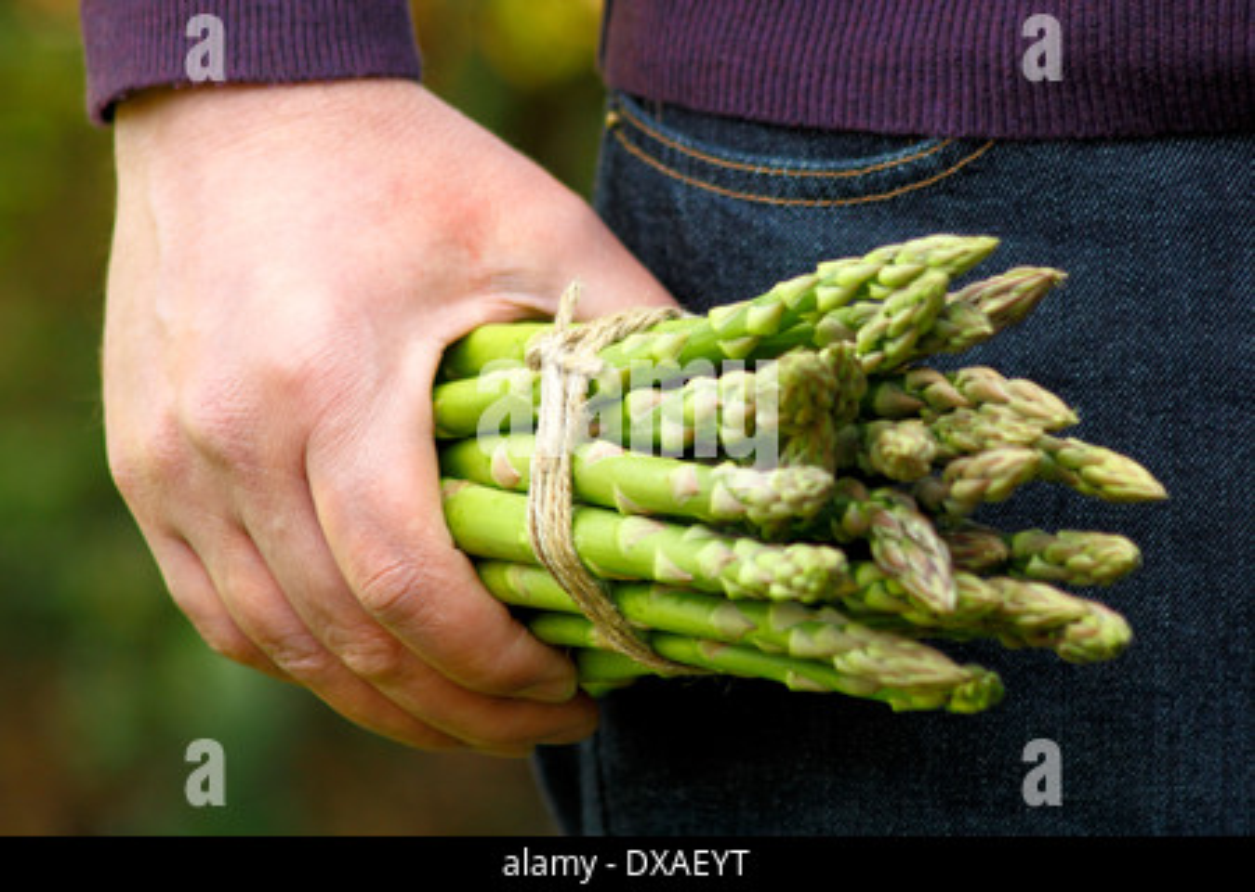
Judging by the image, how wide do you think the bundle of asparagus @ (799,486) is?
3.1 in

The twine tied around bundle @ (556,464): how long?
2.8 in

What's the camera depth reading for the asparagus stalk @ (748,313)?
15.4 in

